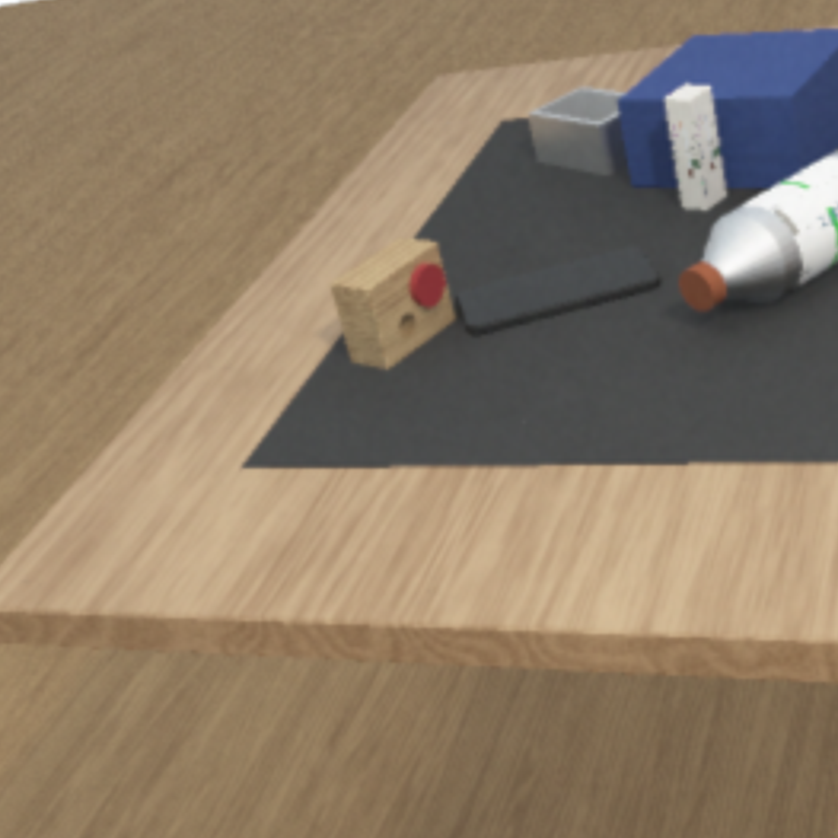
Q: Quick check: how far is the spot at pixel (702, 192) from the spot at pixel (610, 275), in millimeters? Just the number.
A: 131
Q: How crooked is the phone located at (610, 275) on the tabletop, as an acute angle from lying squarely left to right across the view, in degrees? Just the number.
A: 7
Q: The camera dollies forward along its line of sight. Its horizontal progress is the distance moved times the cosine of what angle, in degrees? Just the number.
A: 28
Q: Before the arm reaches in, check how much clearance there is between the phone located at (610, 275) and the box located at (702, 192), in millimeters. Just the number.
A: 82
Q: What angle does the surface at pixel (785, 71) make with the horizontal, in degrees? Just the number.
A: 1
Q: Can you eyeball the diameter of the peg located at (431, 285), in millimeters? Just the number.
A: 32
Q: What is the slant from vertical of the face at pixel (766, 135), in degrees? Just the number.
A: 0
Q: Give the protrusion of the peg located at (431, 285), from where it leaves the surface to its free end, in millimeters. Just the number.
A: 7
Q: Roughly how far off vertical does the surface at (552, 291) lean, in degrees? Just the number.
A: 88
